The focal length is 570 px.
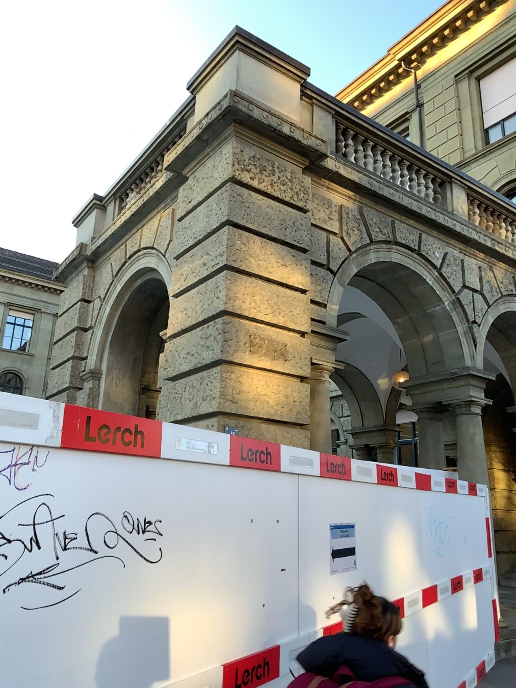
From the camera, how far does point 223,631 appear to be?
2574mm

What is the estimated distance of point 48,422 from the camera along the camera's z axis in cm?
188

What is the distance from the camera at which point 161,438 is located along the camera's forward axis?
7.81ft

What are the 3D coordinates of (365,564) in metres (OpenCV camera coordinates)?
(0.78, 1.64, 4.14)

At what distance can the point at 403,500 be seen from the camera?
4812 millimetres

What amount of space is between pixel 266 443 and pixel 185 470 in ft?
2.36

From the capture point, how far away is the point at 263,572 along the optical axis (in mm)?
2932

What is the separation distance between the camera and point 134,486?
7.27 ft

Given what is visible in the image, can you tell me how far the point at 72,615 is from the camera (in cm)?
188

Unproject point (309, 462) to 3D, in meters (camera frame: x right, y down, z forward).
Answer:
(0.32, 0.76, 3.47)

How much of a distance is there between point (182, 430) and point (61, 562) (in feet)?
2.48

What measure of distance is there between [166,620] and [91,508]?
607 mm

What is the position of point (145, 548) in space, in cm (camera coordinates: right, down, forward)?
(-43, 81, 220)

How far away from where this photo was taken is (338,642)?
1868 millimetres

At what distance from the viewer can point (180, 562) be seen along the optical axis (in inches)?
93.9
